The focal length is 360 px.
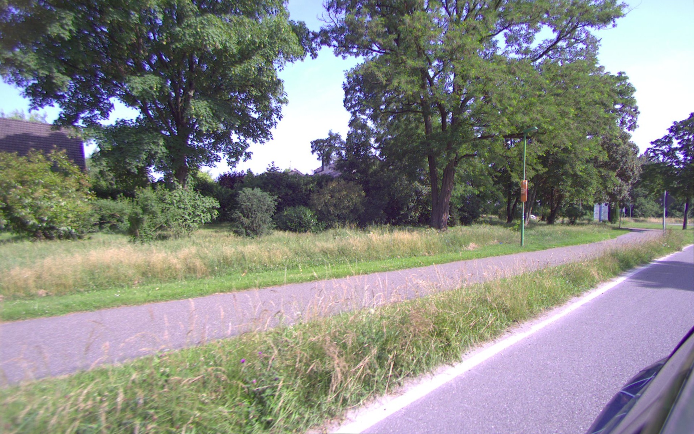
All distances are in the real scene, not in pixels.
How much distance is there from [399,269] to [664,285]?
5.64 meters

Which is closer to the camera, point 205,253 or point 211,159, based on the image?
point 205,253

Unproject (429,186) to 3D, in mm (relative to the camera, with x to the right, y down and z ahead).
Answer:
(6749, -1995, 27937)

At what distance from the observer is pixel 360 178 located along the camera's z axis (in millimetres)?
29209

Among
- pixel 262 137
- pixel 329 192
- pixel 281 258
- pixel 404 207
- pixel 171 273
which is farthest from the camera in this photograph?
pixel 404 207

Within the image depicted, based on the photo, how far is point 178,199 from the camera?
14.3 m

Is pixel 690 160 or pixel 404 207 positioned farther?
pixel 690 160

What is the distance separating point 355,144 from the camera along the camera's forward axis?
28.5 metres

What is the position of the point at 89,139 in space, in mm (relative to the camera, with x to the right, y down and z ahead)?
(-10594, -2958, 15013)

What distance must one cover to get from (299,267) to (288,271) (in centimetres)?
43

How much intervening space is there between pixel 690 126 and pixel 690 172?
4.06 metres

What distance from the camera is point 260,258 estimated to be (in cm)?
862

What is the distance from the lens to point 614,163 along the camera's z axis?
28.3 m

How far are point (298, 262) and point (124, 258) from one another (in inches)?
146

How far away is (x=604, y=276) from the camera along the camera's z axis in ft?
27.4

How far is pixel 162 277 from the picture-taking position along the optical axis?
23.1ft

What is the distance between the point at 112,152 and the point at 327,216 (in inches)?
409

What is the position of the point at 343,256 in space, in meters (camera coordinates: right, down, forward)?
(0.04, 1.17, 10.03)

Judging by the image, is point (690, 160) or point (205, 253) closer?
point (205, 253)

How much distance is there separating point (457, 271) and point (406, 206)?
18278 millimetres

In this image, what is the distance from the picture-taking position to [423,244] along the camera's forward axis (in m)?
12.4

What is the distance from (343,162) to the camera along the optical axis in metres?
30.6

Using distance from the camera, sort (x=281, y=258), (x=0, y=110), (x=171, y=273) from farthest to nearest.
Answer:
1. (x=0, y=110)
2. (x=281, y=258)
3. (x=171, y=273)
